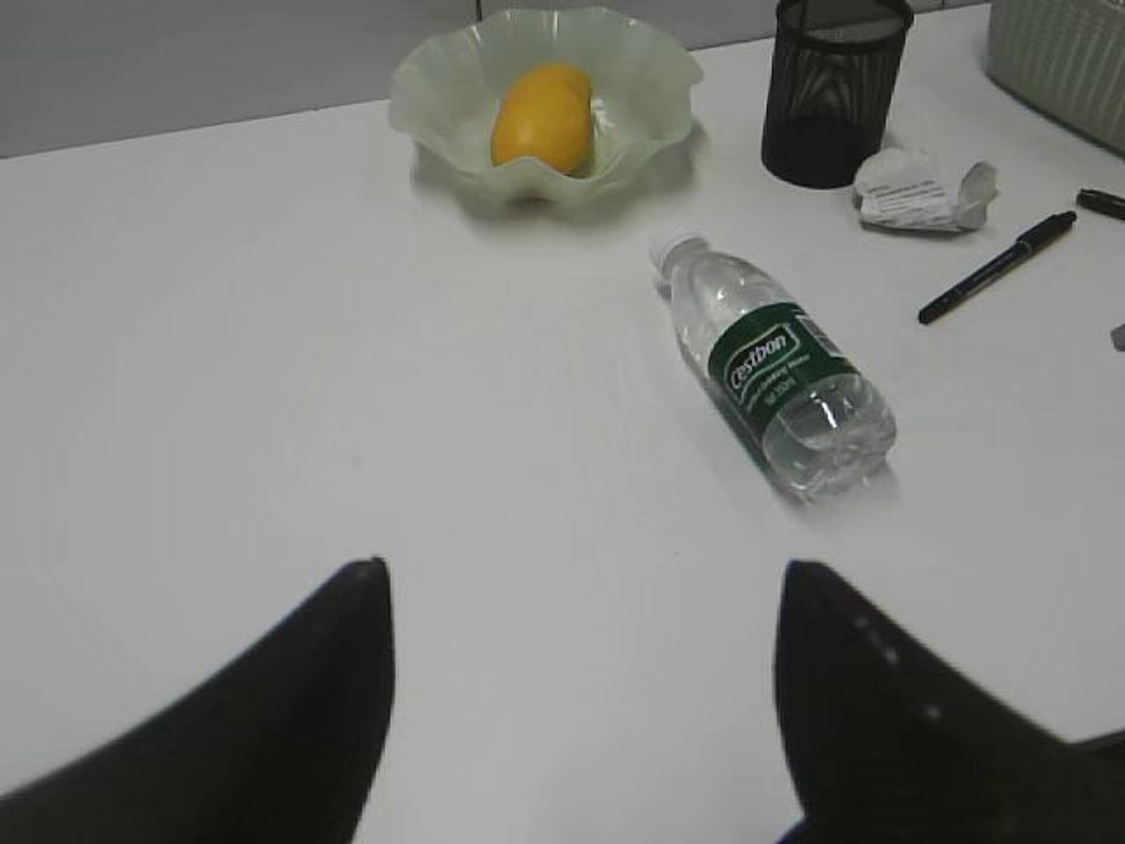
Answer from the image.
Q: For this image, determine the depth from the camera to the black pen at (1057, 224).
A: 0.529m
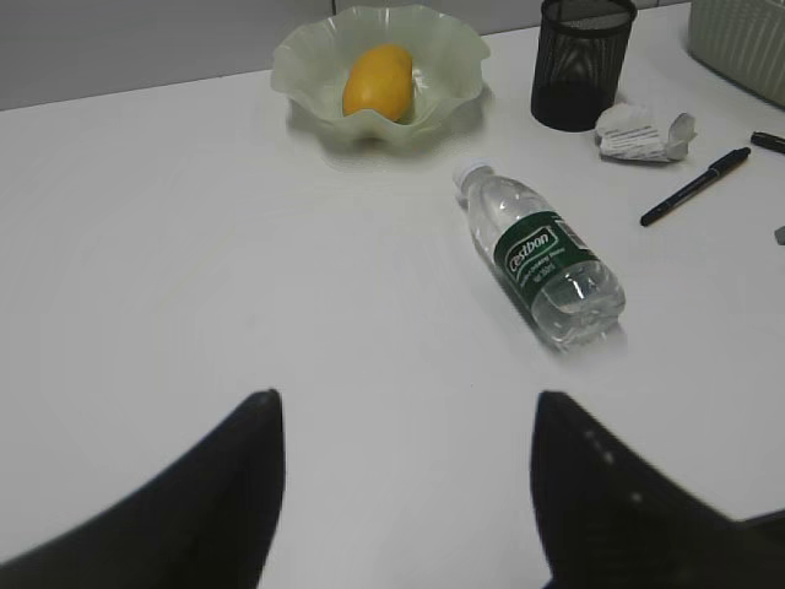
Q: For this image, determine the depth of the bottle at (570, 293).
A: 0.394m
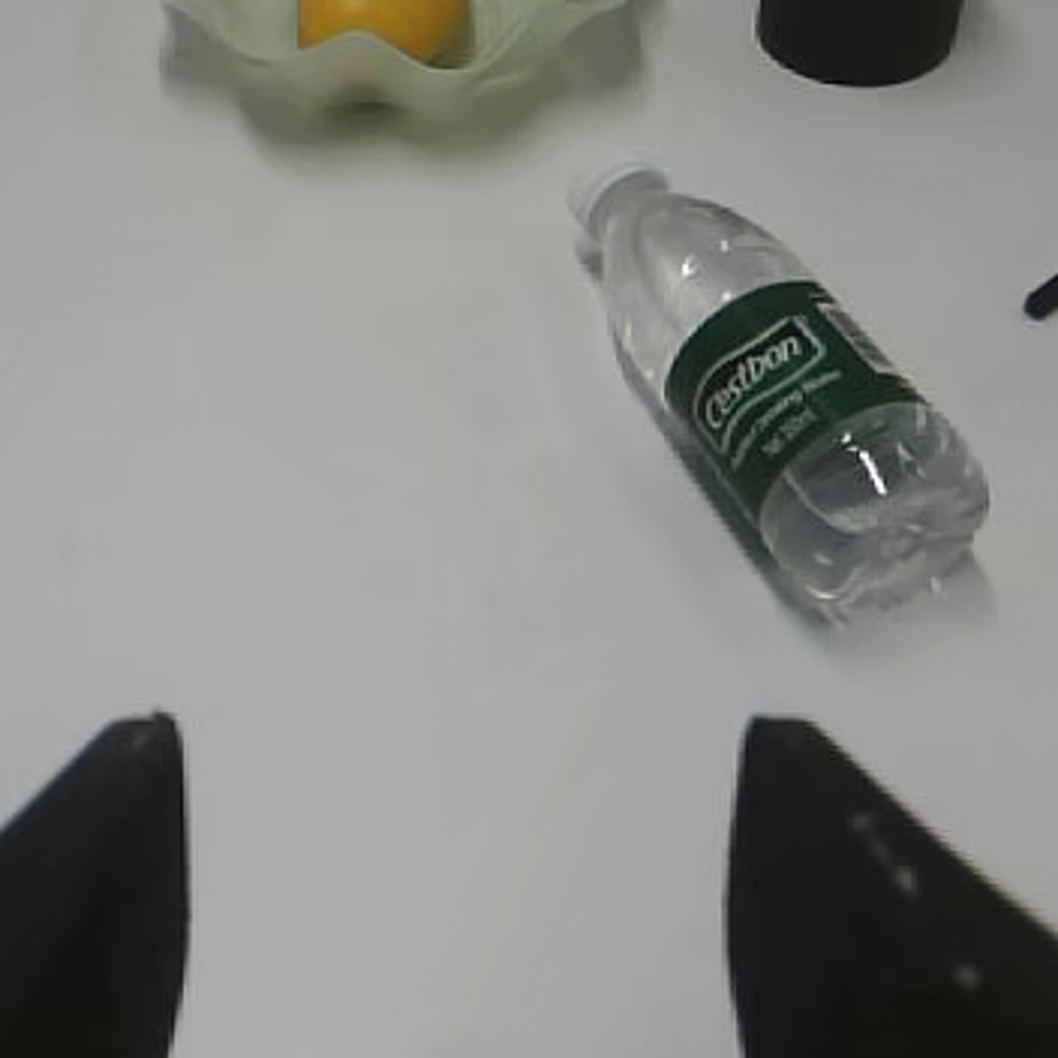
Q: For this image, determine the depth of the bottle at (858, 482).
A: 0.394m
